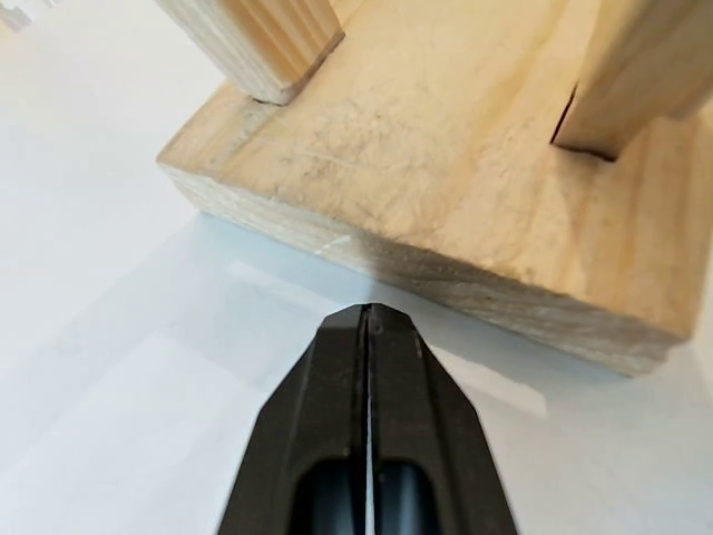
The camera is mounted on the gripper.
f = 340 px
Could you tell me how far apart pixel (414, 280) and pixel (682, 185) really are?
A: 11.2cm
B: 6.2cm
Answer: B
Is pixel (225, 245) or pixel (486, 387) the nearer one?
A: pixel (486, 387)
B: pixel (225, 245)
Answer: A
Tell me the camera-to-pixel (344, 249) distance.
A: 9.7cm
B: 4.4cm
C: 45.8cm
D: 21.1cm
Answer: A
